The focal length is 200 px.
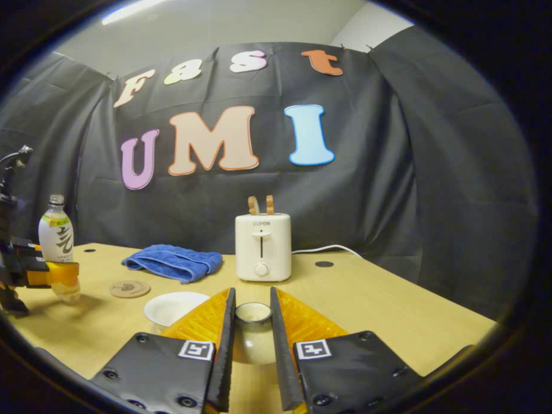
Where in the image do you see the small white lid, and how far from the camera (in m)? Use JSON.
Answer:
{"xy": [253, 334], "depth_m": 0.099}

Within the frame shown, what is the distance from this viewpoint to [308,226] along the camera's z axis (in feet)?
2.272

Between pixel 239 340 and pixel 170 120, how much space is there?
926 mm

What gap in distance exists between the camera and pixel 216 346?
0.062 meters

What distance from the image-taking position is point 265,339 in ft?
0.311

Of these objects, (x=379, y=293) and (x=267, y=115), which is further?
(x=267, y=115)

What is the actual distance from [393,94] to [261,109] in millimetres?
636

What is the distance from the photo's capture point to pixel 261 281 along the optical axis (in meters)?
0.425

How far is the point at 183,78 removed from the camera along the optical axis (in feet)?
2.254

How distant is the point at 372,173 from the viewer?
64.2 cm

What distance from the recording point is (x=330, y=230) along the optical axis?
0.684 meters

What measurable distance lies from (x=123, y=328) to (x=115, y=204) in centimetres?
78.8

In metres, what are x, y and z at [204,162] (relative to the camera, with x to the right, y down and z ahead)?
(-0.280, -0.204, 0.705)

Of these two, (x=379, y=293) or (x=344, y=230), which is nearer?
(x=379, y=293)

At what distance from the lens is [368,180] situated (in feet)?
2.118

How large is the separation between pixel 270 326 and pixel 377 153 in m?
0.734

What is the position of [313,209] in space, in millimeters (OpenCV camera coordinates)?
(136, 9, 683)

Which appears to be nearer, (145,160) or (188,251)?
(188,251)
